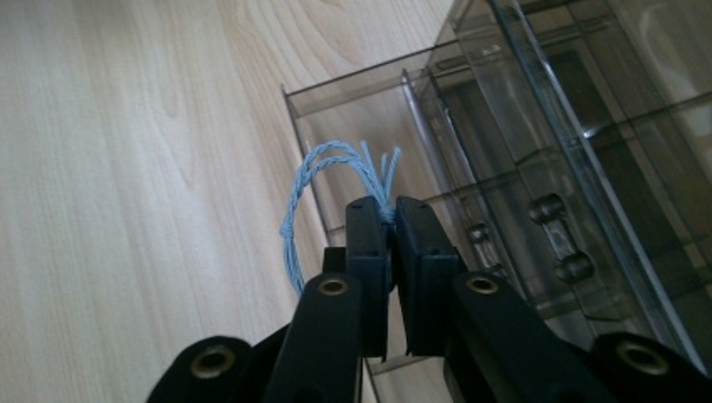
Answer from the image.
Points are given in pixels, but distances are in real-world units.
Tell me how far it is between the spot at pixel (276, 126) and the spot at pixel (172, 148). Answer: Approximately 6.6 cm.
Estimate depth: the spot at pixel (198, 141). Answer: The depth is 23.1 cm.
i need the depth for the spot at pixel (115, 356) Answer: It's about 20.0 cm away.
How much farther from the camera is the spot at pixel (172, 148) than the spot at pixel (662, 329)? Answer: About 10.6 cm.
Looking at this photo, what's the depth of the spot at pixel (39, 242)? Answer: Roughly 21.0 cm from the viewpoint.
